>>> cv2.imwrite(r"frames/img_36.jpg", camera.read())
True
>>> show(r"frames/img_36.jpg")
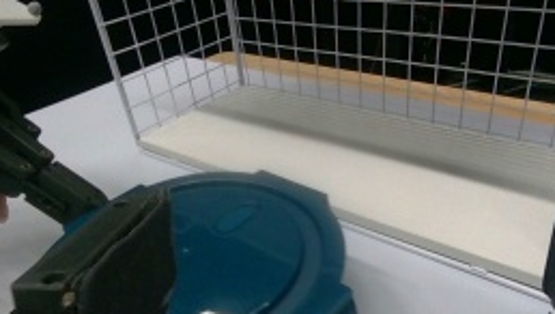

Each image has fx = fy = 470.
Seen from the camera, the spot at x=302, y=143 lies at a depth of 17 inches.
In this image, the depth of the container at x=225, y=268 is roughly 8 inches.
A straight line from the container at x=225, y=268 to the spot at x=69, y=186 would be 5 inches long.
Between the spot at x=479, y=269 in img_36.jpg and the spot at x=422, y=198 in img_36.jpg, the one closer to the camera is the spot at x=479, y=269 in img_36.jpg.
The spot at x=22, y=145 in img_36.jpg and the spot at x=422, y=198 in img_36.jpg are 10 inches apart.
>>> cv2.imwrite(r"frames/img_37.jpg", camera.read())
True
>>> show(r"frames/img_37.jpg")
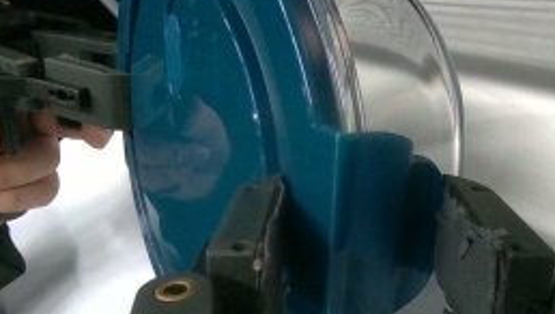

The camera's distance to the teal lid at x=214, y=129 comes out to 6 inches.
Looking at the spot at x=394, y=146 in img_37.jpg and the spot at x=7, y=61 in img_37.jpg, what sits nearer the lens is the spot at x=394, y=146 in img_37.jpg.
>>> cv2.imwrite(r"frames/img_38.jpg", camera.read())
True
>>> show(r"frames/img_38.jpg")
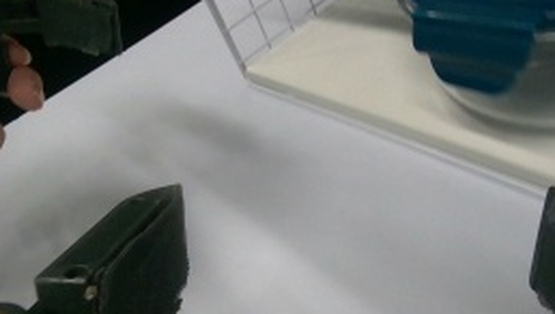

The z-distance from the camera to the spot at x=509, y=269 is 7 inches.
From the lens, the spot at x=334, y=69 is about 12 inches away.
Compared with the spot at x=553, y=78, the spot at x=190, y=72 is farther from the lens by 9 inches.
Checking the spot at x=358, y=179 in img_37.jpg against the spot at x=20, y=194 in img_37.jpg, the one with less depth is the spot at x=358, y=179 in img_37.jpg.
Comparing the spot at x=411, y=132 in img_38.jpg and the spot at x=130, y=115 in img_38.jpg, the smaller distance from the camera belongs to the spot at x=411, y=132 in img_38.jpg.
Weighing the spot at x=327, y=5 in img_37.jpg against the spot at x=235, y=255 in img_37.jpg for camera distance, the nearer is the spot at x=235, y=255 in img_37.jpg.
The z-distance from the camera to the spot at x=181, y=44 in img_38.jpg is 19 inches.
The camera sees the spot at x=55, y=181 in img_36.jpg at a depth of 11 inches.
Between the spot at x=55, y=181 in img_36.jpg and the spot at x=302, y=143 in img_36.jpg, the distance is 8 inches.
